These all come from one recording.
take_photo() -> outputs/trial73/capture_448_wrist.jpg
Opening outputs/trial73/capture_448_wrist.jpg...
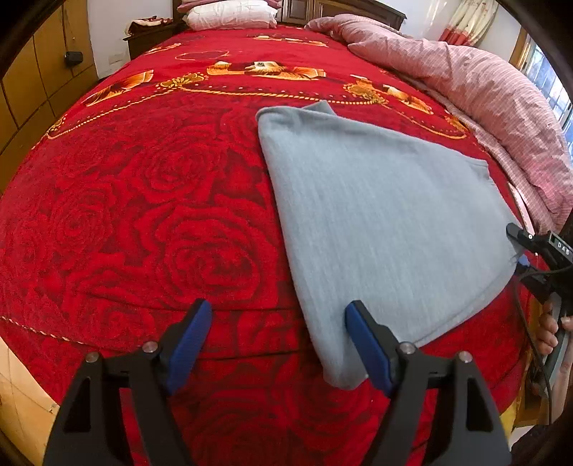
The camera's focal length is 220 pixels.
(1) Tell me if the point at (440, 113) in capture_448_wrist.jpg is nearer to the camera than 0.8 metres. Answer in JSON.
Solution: {"value": true}
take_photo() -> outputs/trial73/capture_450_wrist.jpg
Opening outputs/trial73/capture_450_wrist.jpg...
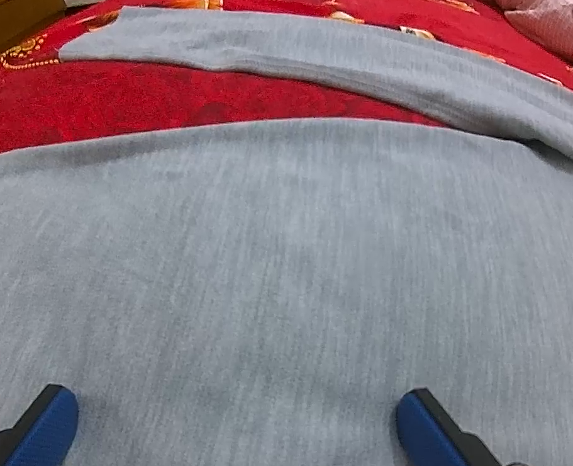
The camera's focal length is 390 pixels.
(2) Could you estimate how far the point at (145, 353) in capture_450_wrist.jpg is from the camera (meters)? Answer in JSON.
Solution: {"value_m": 0.099}
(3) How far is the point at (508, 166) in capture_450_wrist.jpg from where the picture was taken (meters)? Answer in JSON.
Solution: {"value_m": 0.175}
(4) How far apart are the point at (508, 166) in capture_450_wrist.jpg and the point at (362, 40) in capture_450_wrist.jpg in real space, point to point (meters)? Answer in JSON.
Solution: {"value_m": 0.174}
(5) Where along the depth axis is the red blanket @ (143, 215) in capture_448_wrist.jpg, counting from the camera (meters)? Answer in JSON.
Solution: {"value_m": 0.126}
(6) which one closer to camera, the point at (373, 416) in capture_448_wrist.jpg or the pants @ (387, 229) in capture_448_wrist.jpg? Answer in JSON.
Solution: {"value": "point at (373, 416) in capture_448_wrist.jpg"}
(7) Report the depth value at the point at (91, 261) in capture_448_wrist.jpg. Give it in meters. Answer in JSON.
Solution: {"value_m": 0.108}
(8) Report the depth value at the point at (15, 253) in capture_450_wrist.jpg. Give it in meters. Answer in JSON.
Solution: {"value_m": 0.116}
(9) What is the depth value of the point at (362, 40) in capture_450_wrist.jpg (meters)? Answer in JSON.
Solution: {"value_m": 0.288}
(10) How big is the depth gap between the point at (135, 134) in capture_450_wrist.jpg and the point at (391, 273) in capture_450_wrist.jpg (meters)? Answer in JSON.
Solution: {"value_m": 0.031}
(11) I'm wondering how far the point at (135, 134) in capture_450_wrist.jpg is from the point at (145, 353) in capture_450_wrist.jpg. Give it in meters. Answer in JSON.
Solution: {"value_m": 0.099}
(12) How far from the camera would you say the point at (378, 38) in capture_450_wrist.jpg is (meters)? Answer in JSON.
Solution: {"value_m": 0.301}
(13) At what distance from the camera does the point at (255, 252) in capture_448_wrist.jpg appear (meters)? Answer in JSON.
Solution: {"value_m": 0.127}
